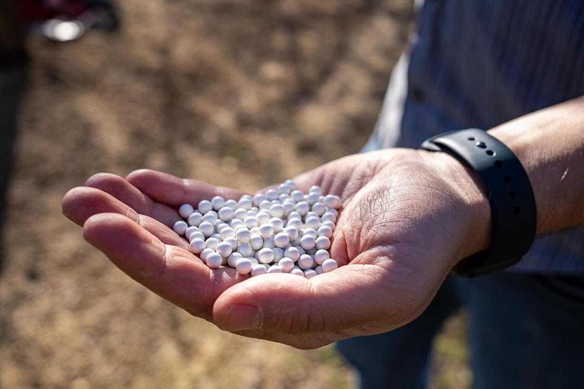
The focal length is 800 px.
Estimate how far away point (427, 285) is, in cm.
29.0
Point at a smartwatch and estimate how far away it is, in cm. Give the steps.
Location: (498, 193)
Opposite edges: (473, 128), (513, 262)
Apparent span = √((513 − 473)² + (262 − 128)²) = 140 px
Physical span ≈ 5.5 cm
Depth = focal length × physical span ÷ apparent span = 800 × 5.5 ÷ 140 = 31.4 cm
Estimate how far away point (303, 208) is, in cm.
37.4
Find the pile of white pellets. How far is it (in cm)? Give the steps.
Location: (264, 232)
Opposite edges: (176, 232), (333, 230)
Apparent span = √((333 − 176)² + (232 − 230)²) = 157 px
Physical span ≈ 7.0 cm
Depth = focal length × physical span ÷ apparent span = 800 × 7.0 ÷ 157 = 35.7 cm
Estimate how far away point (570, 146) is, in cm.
31.4
